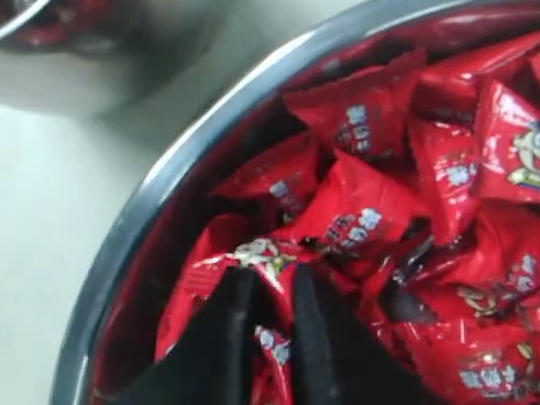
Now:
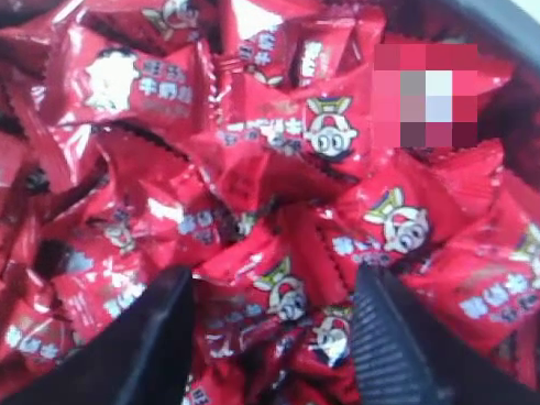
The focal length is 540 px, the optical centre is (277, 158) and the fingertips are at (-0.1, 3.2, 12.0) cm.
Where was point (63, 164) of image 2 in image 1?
[447, 223]
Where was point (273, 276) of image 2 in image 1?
out of view
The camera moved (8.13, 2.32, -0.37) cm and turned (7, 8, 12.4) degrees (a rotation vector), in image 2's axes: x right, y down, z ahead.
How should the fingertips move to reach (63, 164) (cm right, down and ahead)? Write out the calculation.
Same point in image 1: (447, 223)
Lens distortion: small
With the camera's turn undone = (447, 223) rotated by (-7, -8, -12.4) degrees = (387, 258)
Shift in x = 387 - 63 = 324 px
Pixels from centre = 387 - 277 = 110 px
Depth = (focal length × move right - pixels from centre × move ahead) / shift = (540 × 8.13 - 110 × (-0.37)) / 324 = (4390.2 - (-40.7)) / 324 = 4430.9 / 324 = 13.7 cm
Right of the camera = (x - centre x) × depth / focal length = (63 - 277) × 13.7 / 540 = -5.4 cm
Down from the camera = (y - centre y) × depth / focal length = (164 - 158) × 13.7 / 540 = 0.2 cm
From the fingertips = (right, down, depth) - fingertips = (-5.4, 0.2, 13.7) - (-0.1, 3.2, 12.0) = (-5.3, -3.0, 1.7) cm
Would the fingertips close on that exact spot? no
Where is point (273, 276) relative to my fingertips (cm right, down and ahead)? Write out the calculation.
Same point in image 1: out of view, so can't triangulate
Estimated depth ≈ 12.4 cm
Right of the camera = (x - centre x) × depth / focal length = (273 - 277) × 12.4 / 540 = -0.1 cm
Down from the camera = (y - centre y) × depth / focal length = (276 - 158) × 12.4 / 540 = 2.7 cm
From the fingertips = (right, down, depth) - fingertips = (-0.1, 2.7, 12.4) - (-0.1, 3.2, 12.0) = (0.0, -0.5, 0.4) cm
Would the fingertips close on that exact spot? maybe
